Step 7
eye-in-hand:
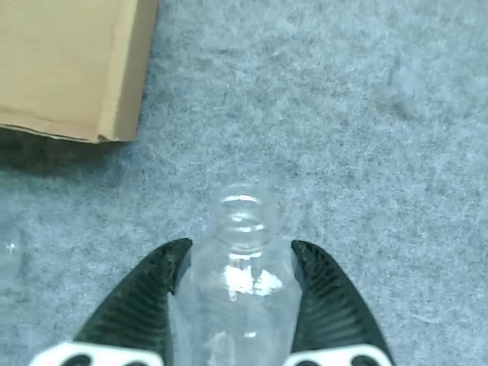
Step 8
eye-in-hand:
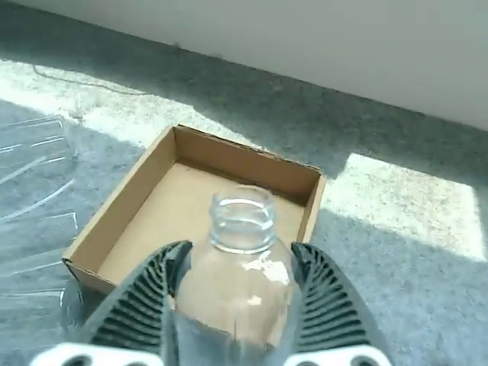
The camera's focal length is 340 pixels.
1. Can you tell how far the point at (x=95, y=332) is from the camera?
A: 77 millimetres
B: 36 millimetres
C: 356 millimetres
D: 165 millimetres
A
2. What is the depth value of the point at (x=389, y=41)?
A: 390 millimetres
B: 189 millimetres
A
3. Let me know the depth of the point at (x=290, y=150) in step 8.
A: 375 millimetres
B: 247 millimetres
A
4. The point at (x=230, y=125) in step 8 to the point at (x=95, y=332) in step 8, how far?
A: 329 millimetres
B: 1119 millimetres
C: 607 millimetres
A
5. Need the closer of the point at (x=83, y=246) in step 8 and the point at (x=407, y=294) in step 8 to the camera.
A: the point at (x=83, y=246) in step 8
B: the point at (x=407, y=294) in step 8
A
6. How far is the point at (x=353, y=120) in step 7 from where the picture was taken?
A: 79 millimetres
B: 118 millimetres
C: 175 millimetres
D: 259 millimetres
C
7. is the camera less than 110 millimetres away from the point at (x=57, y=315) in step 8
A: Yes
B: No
B
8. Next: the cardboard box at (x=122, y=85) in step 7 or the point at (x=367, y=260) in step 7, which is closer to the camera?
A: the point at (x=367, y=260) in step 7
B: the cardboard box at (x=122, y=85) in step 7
B
